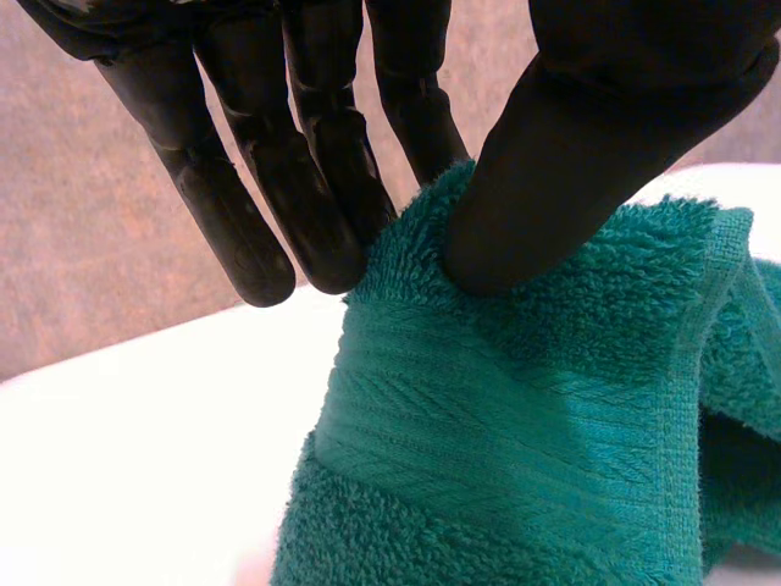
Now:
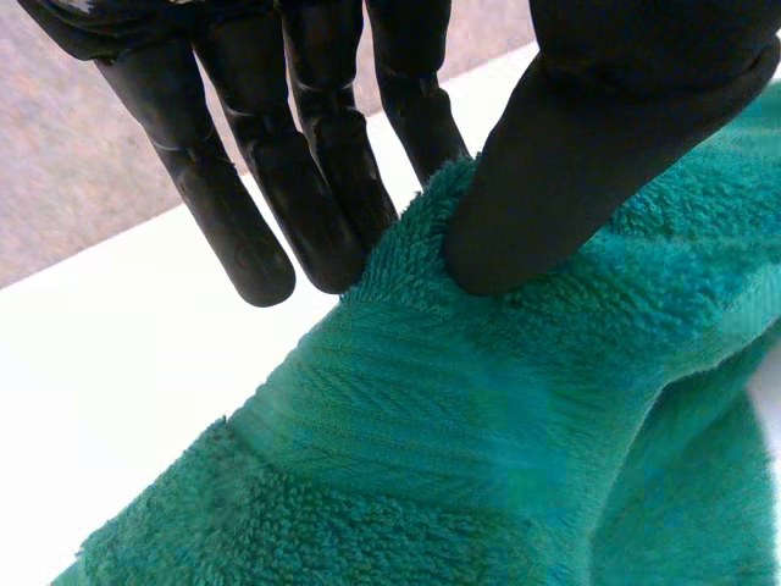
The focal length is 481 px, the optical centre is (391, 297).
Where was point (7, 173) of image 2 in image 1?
[116, 255]
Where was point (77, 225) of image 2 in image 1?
[161, 306]
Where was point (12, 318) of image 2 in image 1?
[82, 385]
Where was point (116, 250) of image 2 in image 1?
[187, 335]
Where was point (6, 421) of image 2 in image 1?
[39, 493]
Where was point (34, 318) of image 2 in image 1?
[99, 389]
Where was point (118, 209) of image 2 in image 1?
[200, 297]
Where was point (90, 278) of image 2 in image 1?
[158, 359]
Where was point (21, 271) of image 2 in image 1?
[103, 340]
